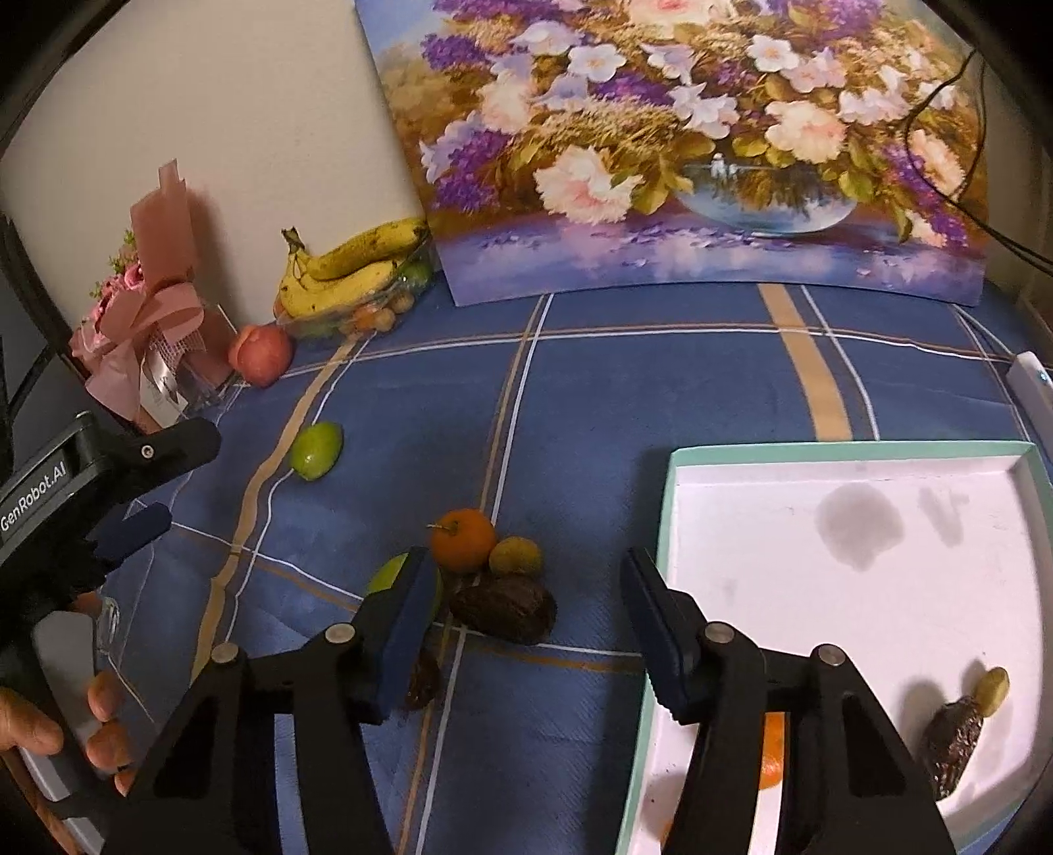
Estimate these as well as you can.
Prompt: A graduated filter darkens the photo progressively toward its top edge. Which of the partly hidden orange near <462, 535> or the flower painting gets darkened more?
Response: the flower painting

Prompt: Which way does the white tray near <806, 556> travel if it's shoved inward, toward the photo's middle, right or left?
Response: left

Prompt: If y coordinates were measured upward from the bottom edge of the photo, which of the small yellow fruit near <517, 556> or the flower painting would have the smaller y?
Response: the small yellow fruit

